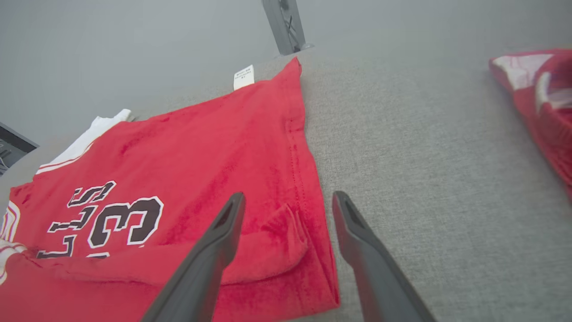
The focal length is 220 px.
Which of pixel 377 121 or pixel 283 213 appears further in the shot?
pixel 377 121

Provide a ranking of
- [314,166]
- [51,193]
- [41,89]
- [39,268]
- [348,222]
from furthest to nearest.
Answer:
[41,89] → [51,193] → [39,268] → [314,166] → [348,222]

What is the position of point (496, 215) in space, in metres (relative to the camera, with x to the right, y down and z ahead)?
(0.115, 0.020, 0.116)

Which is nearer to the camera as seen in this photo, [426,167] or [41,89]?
[426,167]

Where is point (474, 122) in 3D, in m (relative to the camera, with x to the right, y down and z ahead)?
(0.132, -0.039, 0.150)

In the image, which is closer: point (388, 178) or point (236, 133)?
point (388, 178)

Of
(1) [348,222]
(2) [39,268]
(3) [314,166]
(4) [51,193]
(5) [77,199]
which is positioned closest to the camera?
(1) [348,222]

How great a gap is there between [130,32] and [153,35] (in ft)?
0.17

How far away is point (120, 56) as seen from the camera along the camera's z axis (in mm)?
562

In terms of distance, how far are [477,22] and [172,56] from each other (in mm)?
629

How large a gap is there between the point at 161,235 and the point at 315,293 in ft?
0.40

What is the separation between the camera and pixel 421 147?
0.15 m

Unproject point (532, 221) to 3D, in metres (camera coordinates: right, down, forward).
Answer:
(0.130, 0.023, 0.110)

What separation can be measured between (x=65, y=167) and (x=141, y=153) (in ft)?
0.48

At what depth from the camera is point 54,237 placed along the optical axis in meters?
0.21

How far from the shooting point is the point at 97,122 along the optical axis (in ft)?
1.24

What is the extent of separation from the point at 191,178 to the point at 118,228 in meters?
0.08

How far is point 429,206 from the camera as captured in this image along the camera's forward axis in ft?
0.42

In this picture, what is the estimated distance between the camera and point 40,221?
239 millimetres

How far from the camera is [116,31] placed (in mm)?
514

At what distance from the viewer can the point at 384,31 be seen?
264 millimetres

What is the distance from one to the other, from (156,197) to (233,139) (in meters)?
0.09

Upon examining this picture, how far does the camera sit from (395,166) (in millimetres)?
148
